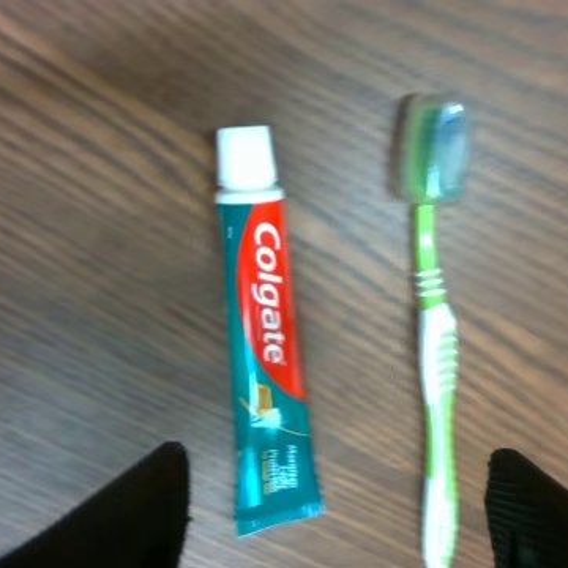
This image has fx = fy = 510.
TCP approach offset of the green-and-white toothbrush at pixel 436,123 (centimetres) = 9.8
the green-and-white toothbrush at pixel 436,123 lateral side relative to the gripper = right
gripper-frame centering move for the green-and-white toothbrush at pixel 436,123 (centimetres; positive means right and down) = (3.1, -4.7)
